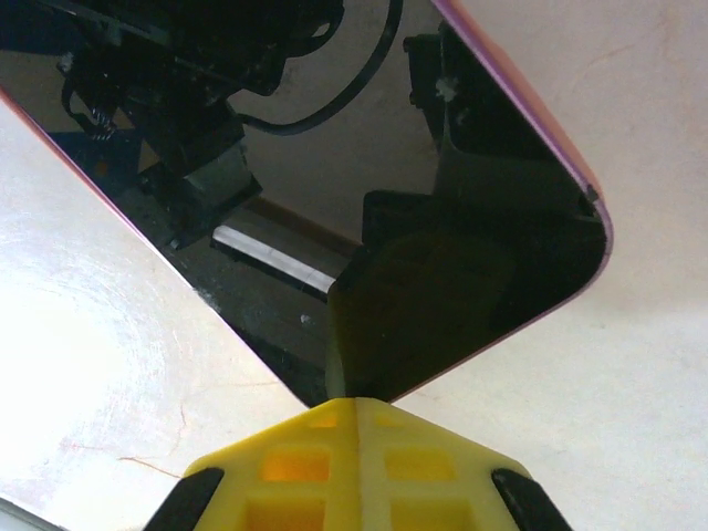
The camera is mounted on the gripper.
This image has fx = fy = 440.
From the lens, the surface at [632, 205] is about 7.9 cm away.
The camera sees the phone @ [443, 166] at a depth of 7.6 cm.
Measured point to point, the surface at [413, 117] and the phone @ [443, 166] are 1.0 cm apart.
The camera's distance to the surface at [99, 269] comes out to 11.6 cm.
The surface at [413, 117] is at a depth of 7.4 cm.
The segment joining the surface at [405, 435] and the surface at [47, 309] has a length of 11.4 cm.
Along the camera's viewing axis, the surface at [94, 163] is 9.0 cm out.
distance from the surface at [479, 73] to the surface at [632, 205] is roughly 3.8 cm
